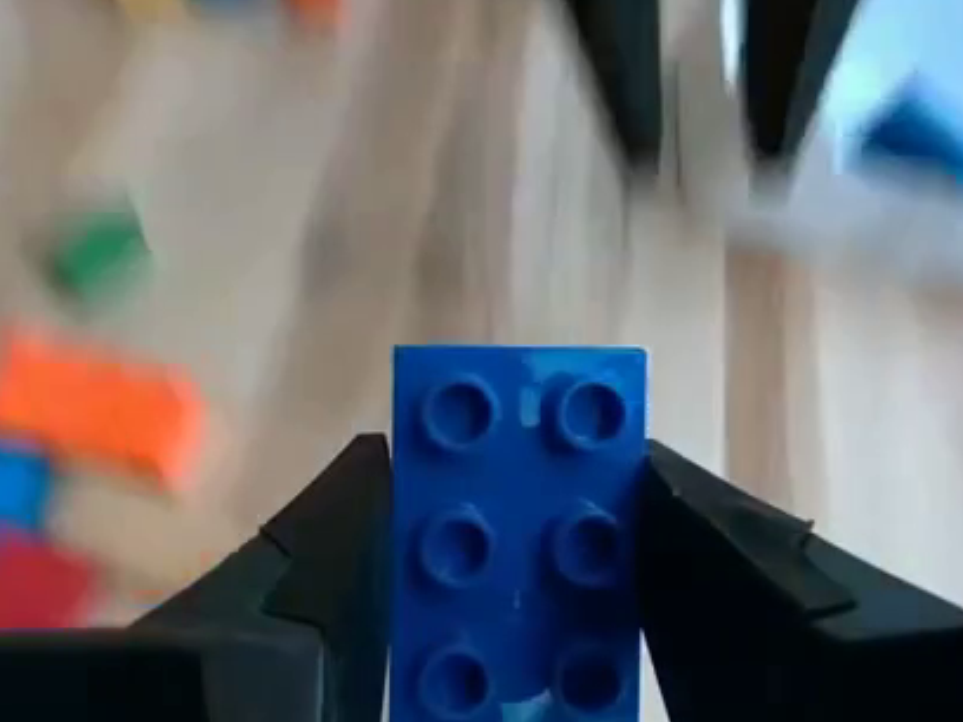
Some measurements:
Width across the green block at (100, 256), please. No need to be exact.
approximately 3 cm
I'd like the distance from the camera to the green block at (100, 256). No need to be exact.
approximately 26 cm
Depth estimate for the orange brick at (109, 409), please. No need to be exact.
approximately 24 cm
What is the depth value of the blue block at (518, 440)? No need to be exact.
approximately 9 cm
